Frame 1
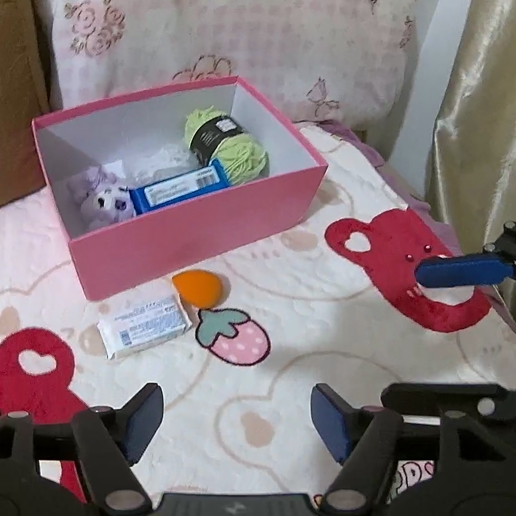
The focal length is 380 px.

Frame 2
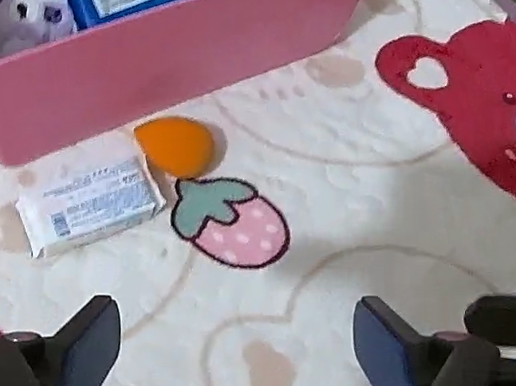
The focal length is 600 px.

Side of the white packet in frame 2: left.
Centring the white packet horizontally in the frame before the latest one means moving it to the right.
